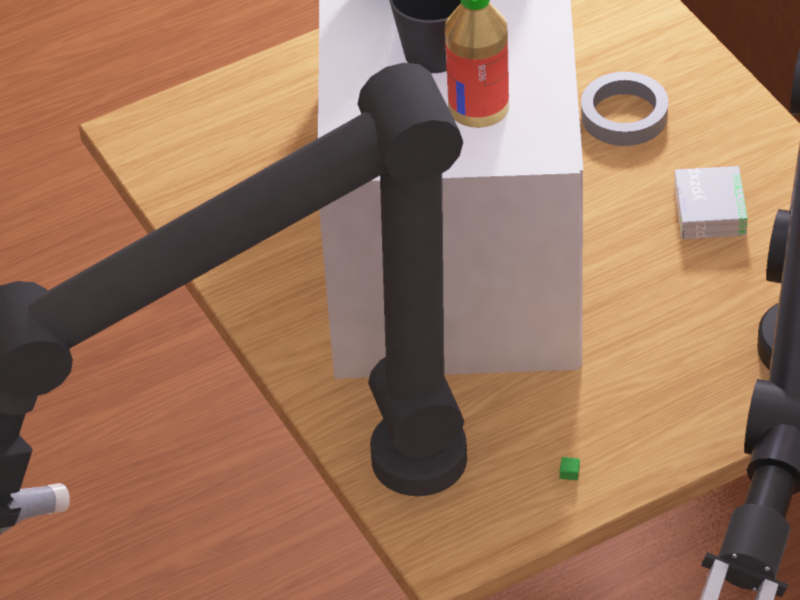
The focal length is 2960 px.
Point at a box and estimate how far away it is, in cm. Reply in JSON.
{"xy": [710, 202], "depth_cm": 339.7}
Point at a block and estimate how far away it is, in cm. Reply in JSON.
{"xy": [569, 468], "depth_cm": 315.5}
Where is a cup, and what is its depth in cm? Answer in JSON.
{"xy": [423, 30], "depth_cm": 310.1}
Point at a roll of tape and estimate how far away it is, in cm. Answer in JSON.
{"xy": [624, 130], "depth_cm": 349.2}
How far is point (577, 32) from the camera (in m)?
3.650
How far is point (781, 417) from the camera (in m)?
2.997
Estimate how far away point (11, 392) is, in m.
2.905
